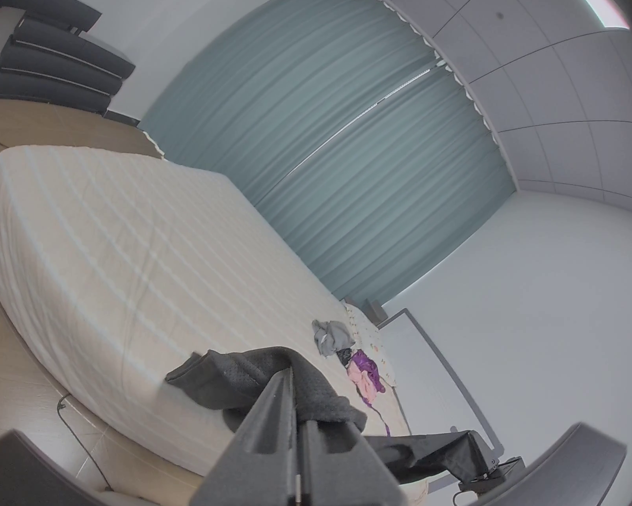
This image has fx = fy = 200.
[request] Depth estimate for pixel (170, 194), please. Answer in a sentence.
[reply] From the look of it, pixel (170, 194) is 25.3 in from the camera.
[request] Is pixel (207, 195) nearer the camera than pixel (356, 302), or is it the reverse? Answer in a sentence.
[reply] In the depth comparison of pixel (207, 195) and pixel (356, 302), the closer one is pixel (207, 195).
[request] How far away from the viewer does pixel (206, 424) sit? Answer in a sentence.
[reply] The depth of pixel (206, 424) is 10.3 in.
